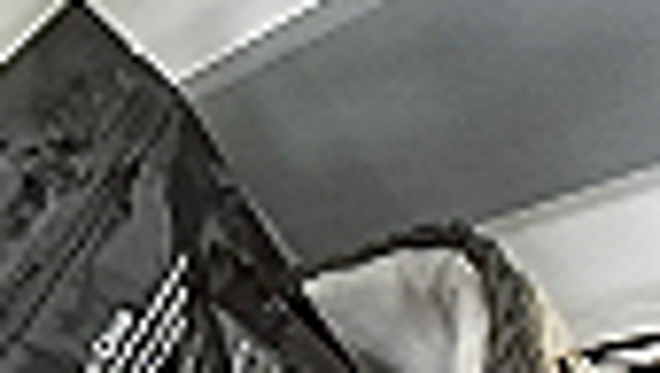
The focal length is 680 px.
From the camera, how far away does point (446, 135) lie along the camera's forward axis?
30.0cm

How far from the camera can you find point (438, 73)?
0.925 feet

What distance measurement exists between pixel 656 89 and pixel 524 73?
4.9cm

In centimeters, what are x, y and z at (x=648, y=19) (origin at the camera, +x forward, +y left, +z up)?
(25.9, -11.4, 6.0)

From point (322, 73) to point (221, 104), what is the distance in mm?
50

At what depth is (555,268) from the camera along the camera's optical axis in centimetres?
39.9

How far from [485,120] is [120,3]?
186 millimetres

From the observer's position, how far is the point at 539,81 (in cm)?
27.9

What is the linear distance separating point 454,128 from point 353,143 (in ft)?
0.14

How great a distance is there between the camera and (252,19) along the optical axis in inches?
12.88

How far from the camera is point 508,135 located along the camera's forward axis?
296mm

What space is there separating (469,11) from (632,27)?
0.06 m

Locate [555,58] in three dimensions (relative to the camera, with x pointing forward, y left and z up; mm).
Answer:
(272, -85, 49)

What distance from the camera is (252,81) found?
0.967 feet

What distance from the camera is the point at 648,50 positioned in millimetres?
266

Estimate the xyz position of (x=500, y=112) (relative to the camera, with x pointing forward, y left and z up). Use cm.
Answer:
(29.0, -6.9, 3.1)

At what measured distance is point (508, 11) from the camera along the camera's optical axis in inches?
10.32

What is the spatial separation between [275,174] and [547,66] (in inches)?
5.04
